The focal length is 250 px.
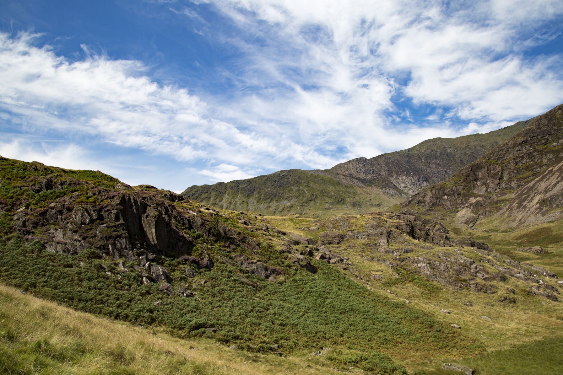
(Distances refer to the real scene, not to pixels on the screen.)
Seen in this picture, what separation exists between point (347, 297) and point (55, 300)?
3672 cm

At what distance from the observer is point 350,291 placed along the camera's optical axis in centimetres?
4380

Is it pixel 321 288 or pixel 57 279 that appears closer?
pixel 57 279

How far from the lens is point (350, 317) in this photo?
3494 cm

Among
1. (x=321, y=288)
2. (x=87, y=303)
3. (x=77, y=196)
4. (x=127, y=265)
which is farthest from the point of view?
(x=321, y=288)

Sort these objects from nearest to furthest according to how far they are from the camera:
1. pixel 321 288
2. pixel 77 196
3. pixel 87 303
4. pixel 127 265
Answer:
1. pixel 87 303
2. pixel 127 265
3. pixel 77 196
4. pixel 321 288

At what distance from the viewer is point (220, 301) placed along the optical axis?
30450 millimetres

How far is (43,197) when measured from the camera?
34.1 metres

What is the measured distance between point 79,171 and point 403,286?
68084 millimetres

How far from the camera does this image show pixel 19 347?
8.37 meters

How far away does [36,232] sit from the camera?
29329 mm

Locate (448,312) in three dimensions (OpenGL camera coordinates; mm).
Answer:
(27317, -20486, -40414)

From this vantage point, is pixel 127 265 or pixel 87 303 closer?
pixel 87 303

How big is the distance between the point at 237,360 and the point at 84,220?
86.0 ft

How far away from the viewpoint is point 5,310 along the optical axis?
11.3 metres

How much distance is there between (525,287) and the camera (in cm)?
4995

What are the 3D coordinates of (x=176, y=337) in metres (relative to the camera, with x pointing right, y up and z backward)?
(-9.24, -13.26, -22.38)

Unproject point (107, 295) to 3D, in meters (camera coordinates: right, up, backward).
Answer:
(-16.59, -10.37, -24.42)

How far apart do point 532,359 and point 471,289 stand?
24.9 metres

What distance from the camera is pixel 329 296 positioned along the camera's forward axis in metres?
40.1

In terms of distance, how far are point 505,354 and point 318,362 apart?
23201 mm

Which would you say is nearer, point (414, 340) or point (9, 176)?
point (414, 340)

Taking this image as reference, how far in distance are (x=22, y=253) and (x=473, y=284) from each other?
2805 inches
